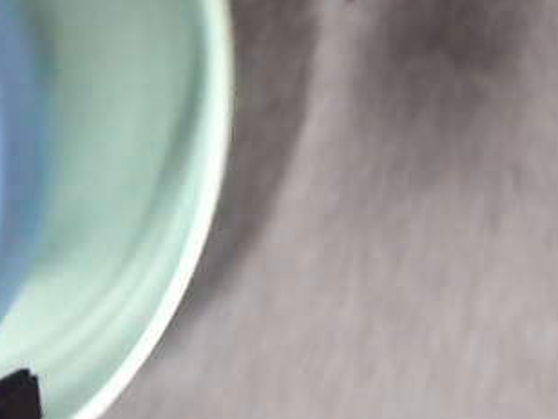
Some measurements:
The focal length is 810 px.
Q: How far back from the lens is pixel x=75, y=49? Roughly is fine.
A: 202 mm
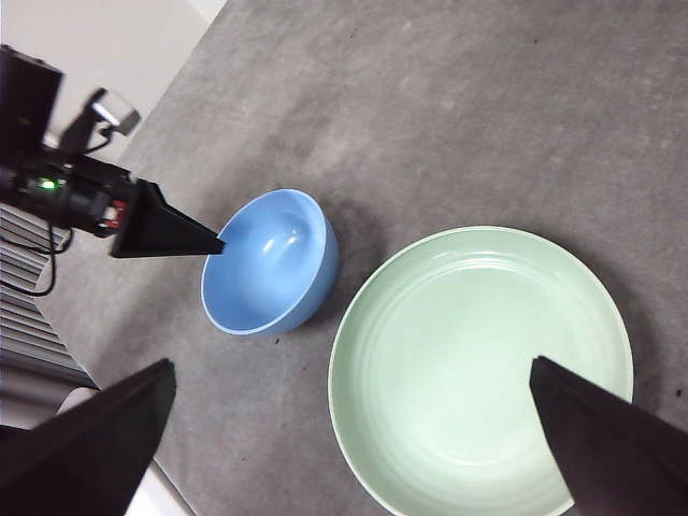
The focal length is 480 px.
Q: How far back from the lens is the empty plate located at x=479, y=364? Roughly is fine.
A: 329 mm
